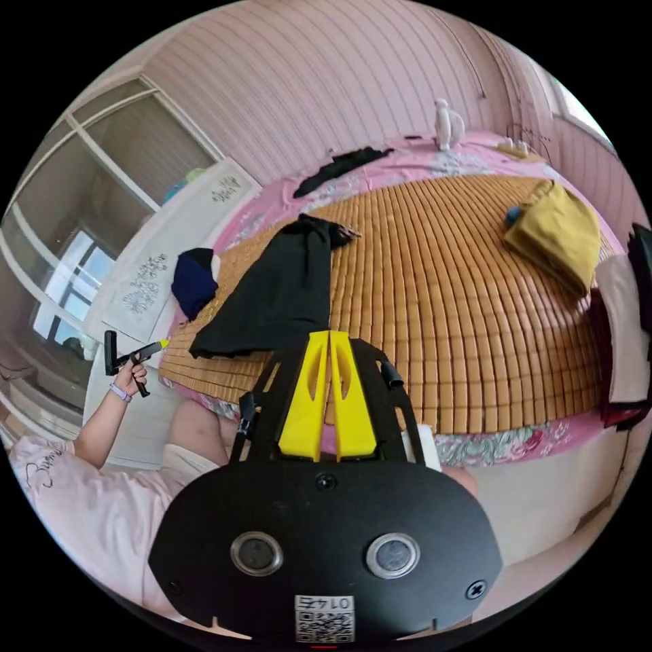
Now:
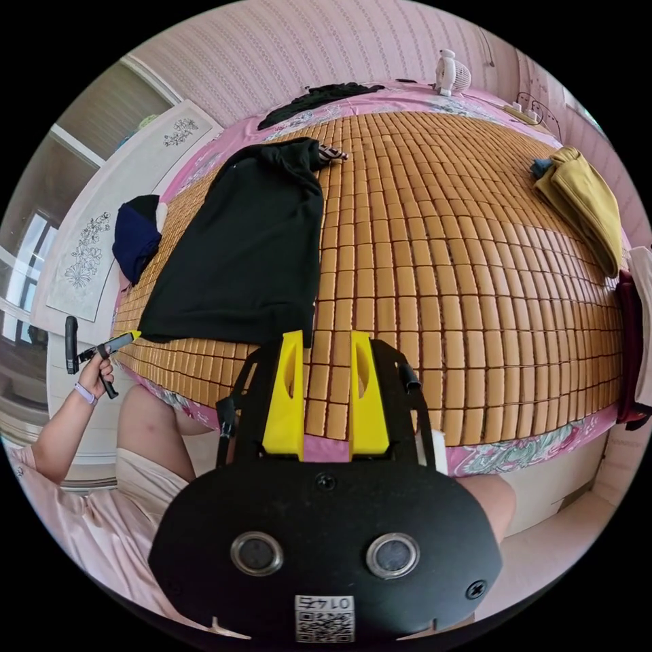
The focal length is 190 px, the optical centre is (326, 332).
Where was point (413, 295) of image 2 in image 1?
[393, 343]
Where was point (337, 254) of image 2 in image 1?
[349, 317]
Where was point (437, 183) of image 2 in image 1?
[420, 258]
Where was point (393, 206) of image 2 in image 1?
[388, 281]
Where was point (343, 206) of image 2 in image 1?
[356, 280]
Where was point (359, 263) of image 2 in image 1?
[363, 323]
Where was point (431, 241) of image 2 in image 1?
[409, 306]
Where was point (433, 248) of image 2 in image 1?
[409, 311]
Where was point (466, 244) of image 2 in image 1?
[433, 306]
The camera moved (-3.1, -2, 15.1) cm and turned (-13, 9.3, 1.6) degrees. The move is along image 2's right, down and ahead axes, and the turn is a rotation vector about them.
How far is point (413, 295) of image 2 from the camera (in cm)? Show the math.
In image 1: (393, 343)
Lens distortion: too large to triangulate
Estimated depth ≈ 20.0 cm
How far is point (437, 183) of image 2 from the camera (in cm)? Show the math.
In image 1: (420, 258)
Lens distortion: too large to triangulate
Estimated depth ≈ 22.4 cm
